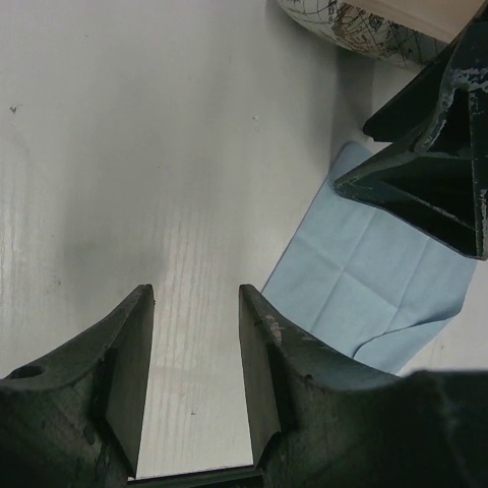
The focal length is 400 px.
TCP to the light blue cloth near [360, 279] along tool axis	5.4 centimetres
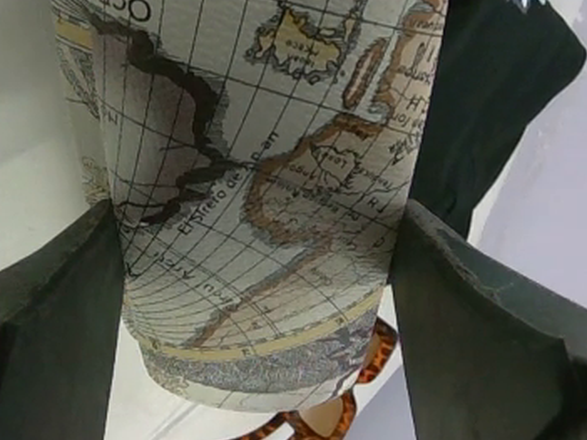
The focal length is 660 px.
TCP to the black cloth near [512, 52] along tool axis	17.9 centimetres
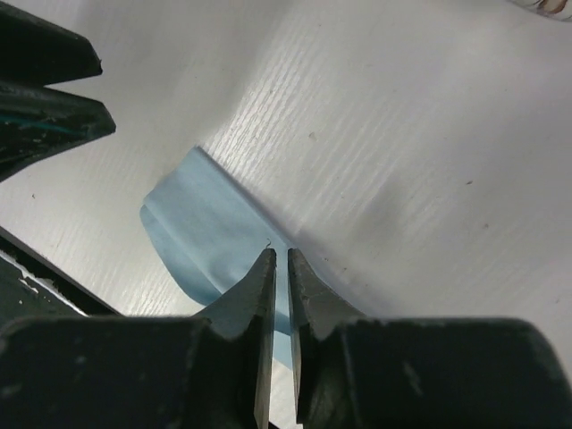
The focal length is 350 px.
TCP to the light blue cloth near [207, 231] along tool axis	2.6 centimetres
